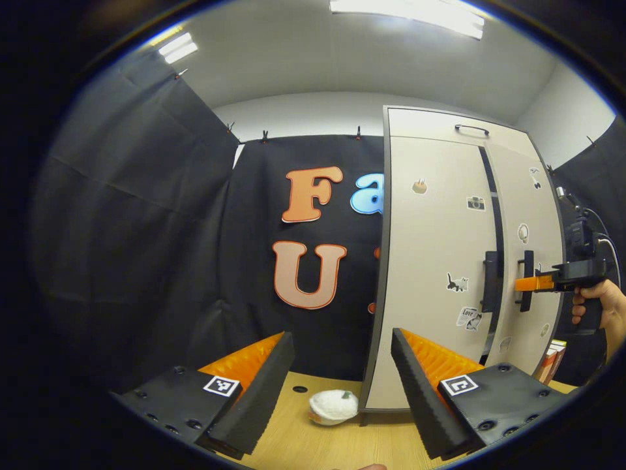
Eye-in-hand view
Please report the distance between the lens and pixel (x=506, y=197). 33.2 centimetres
Let me know the depth of the tall pale shoe cabinet at (x=432, y=163). 42.0 centimetres
How distant is pixel (x=506, y=197) from the tall pale shoe cabinet at (x=432, y=163)? 21.6 centimetres
Estimate the camera's range to pixel (x=272, y=201). 100.2 centimetres
